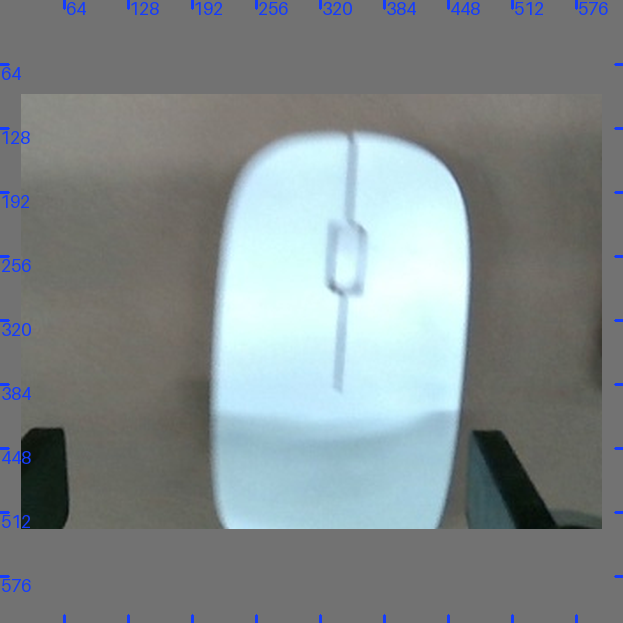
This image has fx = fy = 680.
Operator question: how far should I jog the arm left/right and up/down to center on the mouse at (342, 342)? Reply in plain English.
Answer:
Lining the jaws up with the mouse at (342, 342) requires a translation of 1.8 cm right and 3.4 cm up.
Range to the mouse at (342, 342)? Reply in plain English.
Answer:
The estimated depth of the mouse at (342, 342) from the camera is 15.4 cm.
